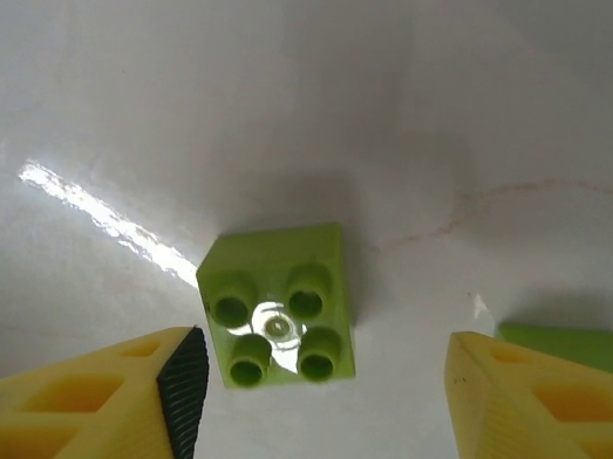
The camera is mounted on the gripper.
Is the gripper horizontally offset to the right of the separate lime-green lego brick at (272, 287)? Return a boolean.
true

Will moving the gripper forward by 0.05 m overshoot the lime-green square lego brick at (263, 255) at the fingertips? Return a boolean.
true

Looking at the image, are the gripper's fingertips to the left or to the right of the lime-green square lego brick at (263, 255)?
right

